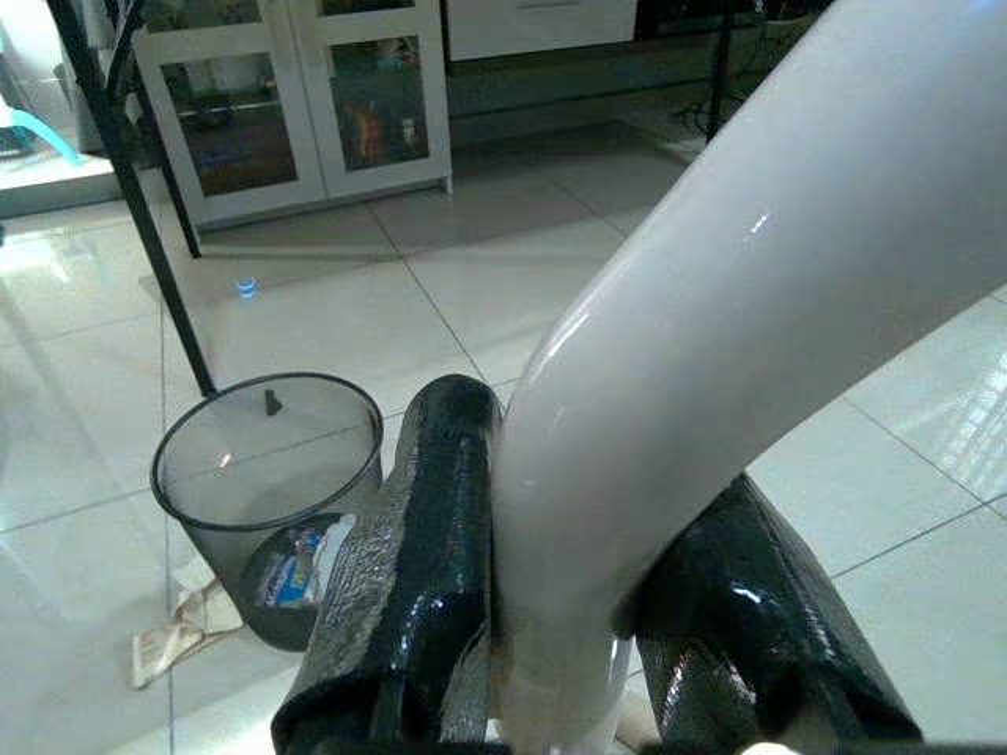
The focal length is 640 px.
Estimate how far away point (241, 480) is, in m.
0.801
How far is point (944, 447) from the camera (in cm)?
91.5
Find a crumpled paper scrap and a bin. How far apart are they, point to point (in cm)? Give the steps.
Crumpled paper scrap: pixel (175, 631), depth ≈ 75.1 cm
Bin: pixel (269, 474), depth ≈ 82.3 cm
Gap in the image plane ≈ 19.5 cm
Depth gap = 82.3 - 75.1 = 7.2 cm
Straight-line distance = √(gap in the image plane² + depth gap²) = √(19.5² + 7.2²) = 20.8 cm
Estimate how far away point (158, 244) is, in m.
0.923
